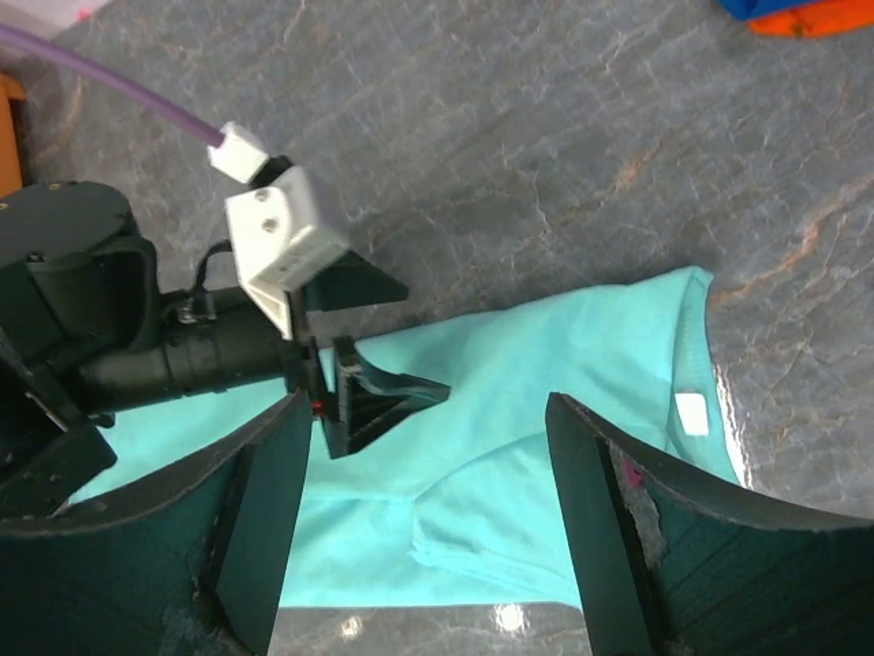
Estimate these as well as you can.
direction to move the cloth near (441, 515) to reach the white tag near (690, 402), left or right: right
The white tag near (690, 402) is the target; the vertical direction the cloth near (441, 515) needs to travel in the image is up.
